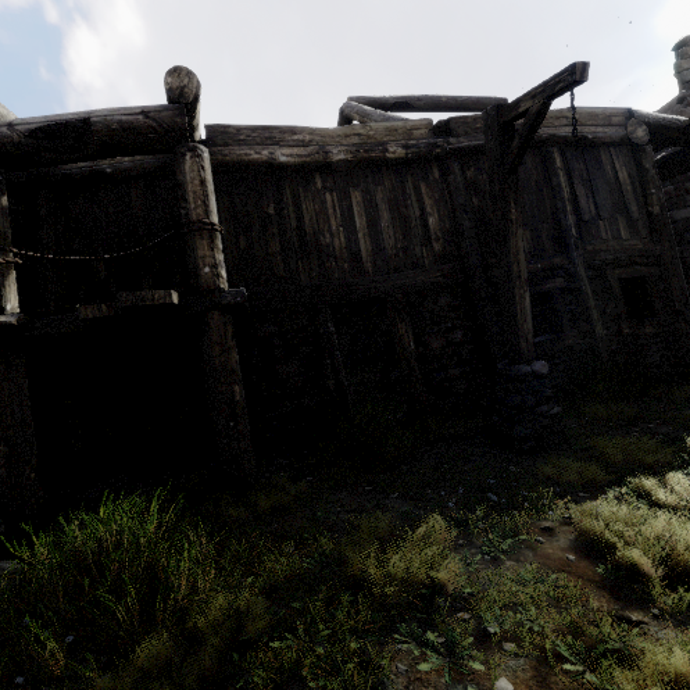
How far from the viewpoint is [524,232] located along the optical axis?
9.15m

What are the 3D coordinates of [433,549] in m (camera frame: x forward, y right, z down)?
(3.58, 0.73, 1.68)

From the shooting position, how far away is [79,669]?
2668mm

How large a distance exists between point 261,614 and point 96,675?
1.01m

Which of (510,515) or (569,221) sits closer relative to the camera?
(510,515)

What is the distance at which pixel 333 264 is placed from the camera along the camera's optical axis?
26.6 feet

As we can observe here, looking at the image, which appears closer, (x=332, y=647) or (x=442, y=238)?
(x=332, y=647)

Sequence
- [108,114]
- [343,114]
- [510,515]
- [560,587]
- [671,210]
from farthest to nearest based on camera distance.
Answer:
[671,210] → [343,114] → [108,114] → [510,515] → [560,587]

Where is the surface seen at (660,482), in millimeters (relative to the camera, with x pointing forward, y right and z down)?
(4966, 3553, 1553)

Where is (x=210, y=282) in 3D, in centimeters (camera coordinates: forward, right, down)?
(534, -161, -74)

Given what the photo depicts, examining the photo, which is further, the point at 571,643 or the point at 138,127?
the point at 138,127

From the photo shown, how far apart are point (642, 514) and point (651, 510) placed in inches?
17.4

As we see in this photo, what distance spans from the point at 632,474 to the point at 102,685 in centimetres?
551

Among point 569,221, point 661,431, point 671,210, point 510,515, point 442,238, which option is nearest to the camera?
point 510,515

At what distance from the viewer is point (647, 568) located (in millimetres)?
3328

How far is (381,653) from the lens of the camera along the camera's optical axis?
2.75m

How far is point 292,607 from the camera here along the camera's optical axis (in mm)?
3258

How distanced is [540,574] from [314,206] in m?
6.70

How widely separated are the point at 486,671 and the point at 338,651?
90 centimetres

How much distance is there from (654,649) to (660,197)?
10.3 m

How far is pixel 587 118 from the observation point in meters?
9.76

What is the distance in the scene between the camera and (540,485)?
4.84 metres

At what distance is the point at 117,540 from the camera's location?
3477mm
